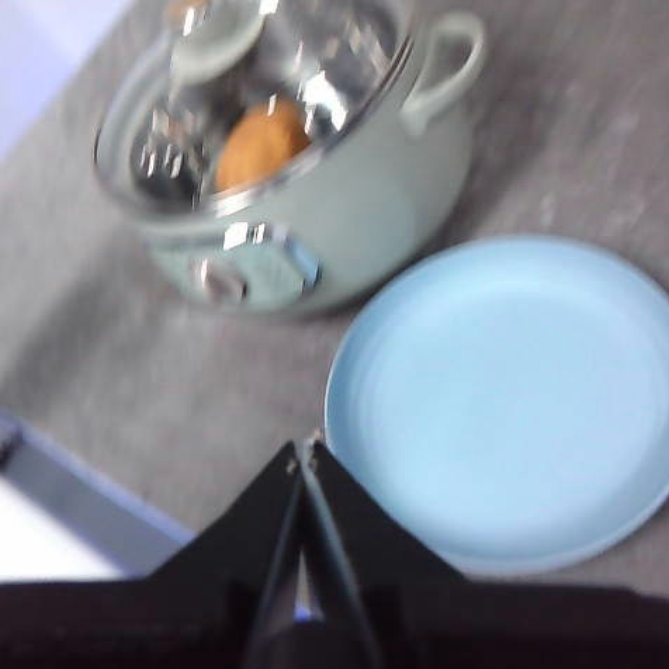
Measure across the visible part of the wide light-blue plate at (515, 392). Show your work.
Real size ≈ 19.6 cm
Edge pixels: (401, 277), (644, 521)
Size in pixels = √((644 − 401)² + (521 − 277)²) = 344 px
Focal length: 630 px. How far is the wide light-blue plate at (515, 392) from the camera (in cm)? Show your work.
Distance from the camera = focal length × real size ÷ size in pixels = 630 × 19.6 ÷ 344 = 35.9 cm
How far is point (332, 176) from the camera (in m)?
0.355
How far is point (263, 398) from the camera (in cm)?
44.9
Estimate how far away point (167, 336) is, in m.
0.526
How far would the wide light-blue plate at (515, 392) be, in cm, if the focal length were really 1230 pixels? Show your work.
Distance from the camera = focal length × real size ÷ size in pixels = 1230 × 19.6 ÷ 344 = 70.1 cm
